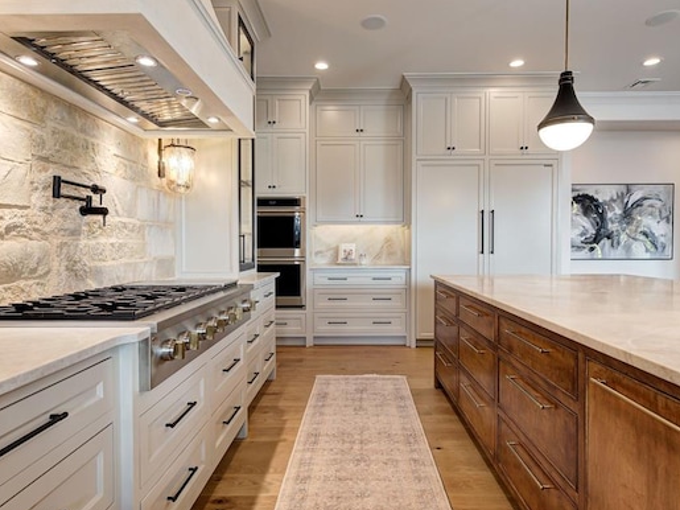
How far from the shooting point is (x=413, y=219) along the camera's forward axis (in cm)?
416

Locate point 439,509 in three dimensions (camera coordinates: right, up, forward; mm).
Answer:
(421, -1074, 1637)

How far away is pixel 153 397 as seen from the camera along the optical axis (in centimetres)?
124

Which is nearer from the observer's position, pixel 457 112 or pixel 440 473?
pixel 440 473

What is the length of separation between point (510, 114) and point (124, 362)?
169 inches

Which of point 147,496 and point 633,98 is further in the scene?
point 633,98

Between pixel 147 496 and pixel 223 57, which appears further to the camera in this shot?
pixel 223 57

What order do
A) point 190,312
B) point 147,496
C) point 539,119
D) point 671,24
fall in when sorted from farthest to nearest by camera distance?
point 539,119
point 671,24
point 190,312
point 147,496

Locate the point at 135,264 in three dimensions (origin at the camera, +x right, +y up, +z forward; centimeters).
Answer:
(-121, -6, 231)

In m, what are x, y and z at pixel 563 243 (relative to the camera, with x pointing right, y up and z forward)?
(2.45, 0.13, 4.16)

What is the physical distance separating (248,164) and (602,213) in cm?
476

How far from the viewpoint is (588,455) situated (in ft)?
3.51

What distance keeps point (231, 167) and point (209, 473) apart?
192 cm

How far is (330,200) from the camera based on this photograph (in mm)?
4522

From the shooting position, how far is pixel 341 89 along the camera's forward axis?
443cm

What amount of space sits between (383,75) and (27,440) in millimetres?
4158

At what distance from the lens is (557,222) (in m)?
4.12

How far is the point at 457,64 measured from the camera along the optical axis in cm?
382

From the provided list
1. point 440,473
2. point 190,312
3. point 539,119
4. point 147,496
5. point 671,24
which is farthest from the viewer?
point 539,119

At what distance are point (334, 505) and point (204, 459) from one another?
590 mm

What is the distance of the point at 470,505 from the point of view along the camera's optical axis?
1673mm

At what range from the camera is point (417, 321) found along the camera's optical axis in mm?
4230

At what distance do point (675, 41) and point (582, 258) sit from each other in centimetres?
272
